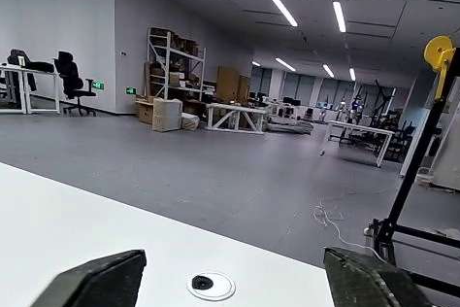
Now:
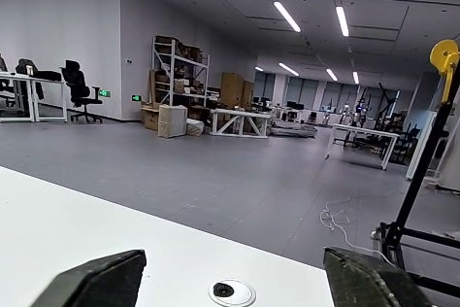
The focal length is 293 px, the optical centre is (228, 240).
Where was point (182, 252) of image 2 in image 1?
[165, 244]
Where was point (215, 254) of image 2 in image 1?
[198, 246]
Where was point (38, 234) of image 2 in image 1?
[15, 225]
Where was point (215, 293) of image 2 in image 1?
[194, 286]
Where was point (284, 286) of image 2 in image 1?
[266, 279]
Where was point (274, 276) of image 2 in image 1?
[256, 269]
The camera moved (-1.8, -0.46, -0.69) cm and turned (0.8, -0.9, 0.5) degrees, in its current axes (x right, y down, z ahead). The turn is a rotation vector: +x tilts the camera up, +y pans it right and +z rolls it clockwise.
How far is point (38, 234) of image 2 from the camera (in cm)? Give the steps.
In image 1: (15, 225)
Lens distortion: small
Corrected for the turn = (15, 225) rotated by (-0.8, 0.9, -0.5) degrees = (22, 231)
Disparity in x = 22 - 38 = -16 px
Pixels from centre = 22 - 228 = -206 px
Depth = (focal length * move right - pixels from centre * move ahead) / disparity = (293 * (-1.8) - (-206) * (-0.69)) / (-16) = (-527.4 - 142.14) / (-16) = -669.54 / (-16) = 41.8 cm
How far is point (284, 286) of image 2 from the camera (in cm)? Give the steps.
In image 1: (266, 279)
Lens distortion: small
Corrected for the turn = (266, 279) rotated by (-0.8, 0.9, -0.5) degrees = (271, 283)
Disparity in x = 271 - 284 = -13 px
Pixels from centre = 271 - 228 = 43 px
Depth = (focal length * move right - pixels from centre * move ahead) / disparity = (293 * (-1.8) - 43 * (-0.69)) / (-13) = (-527.4 - (-29.67)) / (-13) = -497.73 / (-13) = 38.3 cm
